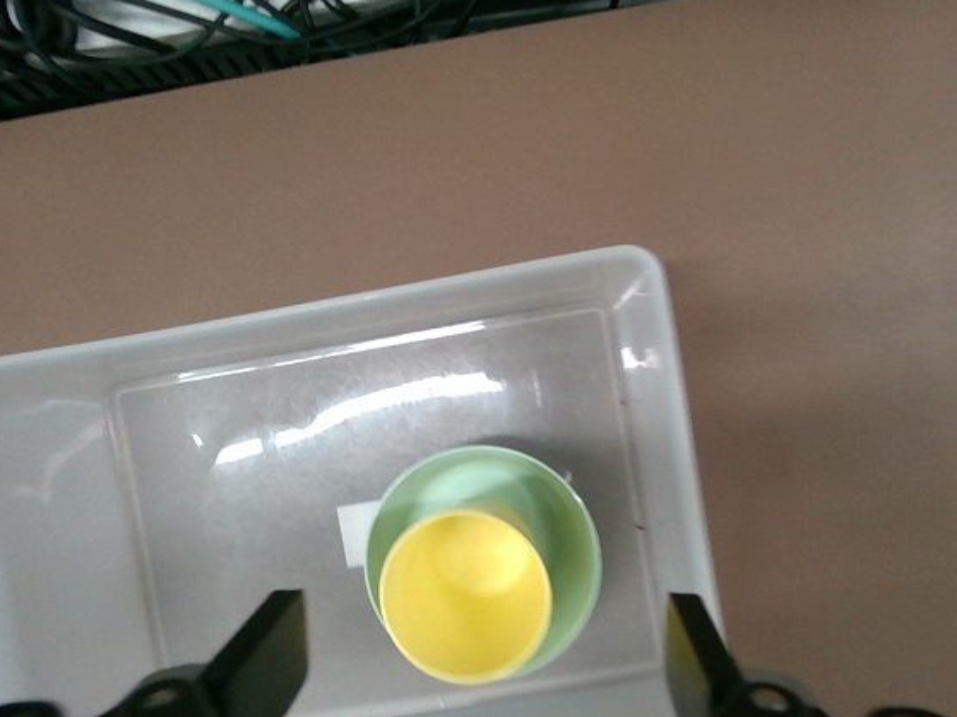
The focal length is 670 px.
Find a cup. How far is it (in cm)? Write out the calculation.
Location: (481, 550)
Edges: (458, 448), (506, 676)
Span in the image = sqrt((506 - 458)^2 + (676 - 448)^2) = 233 px
Physical span: about 11.3 cm
Distance = focal length * physical span / span in the image = 670 * 11.3 / 233 = 32.5 cm
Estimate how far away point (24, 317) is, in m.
0.384
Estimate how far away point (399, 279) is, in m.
0.379
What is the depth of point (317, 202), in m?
0.379
